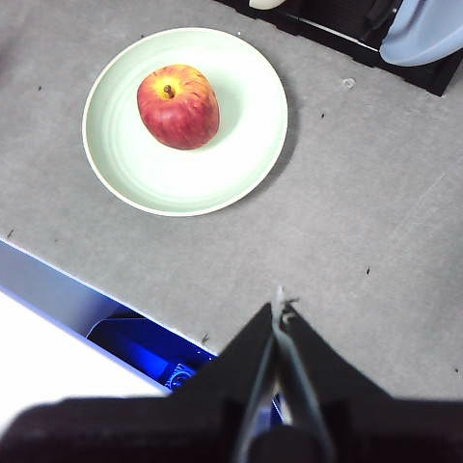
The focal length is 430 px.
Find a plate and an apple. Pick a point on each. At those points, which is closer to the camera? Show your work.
Plate: at (165, 180), depth ≈ 42.8 cm
Apple: at (177, 101), depth ≈ 37.4 cm
Depths: 37.4 < 42.8
Answer: apple
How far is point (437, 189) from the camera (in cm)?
42.2
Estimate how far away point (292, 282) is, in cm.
40.7
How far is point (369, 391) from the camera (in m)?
0.08
